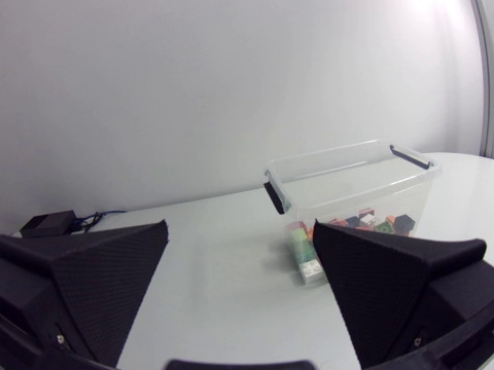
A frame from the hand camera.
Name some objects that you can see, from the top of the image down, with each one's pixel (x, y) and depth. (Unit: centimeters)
- clear plastic storage box: [378, 186], 45.6 cm
- colorful toy block: [368, 219], 29.2 cm
- colorful toy block: [402, 225], 31.9 cm
- colorful toy block: [305, 252], 31.4 cm
- colorful toy block: [311, 270], 34.8 cm

